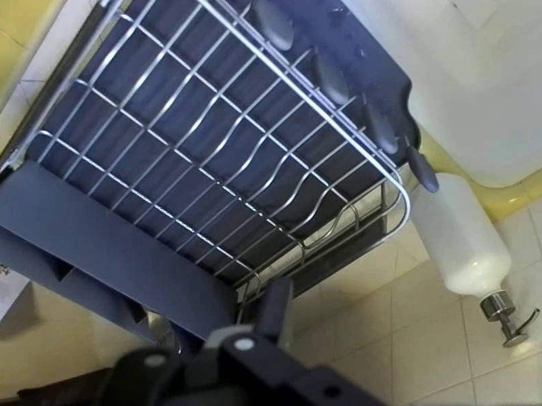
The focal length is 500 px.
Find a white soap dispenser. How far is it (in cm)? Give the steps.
Location: (464, 244)
Endpoints: (442, 278), (504, 245)
Size in the image = √((504 − 442)² + (278 − 245)²) = 70 px
Real size ≈ 7.3 cm
Depth = focal length × real size / size in the image = 500 × 7.3 / 70 = 52.1 cm
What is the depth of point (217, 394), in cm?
11.2
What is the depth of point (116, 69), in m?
0.473
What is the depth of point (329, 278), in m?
0.724
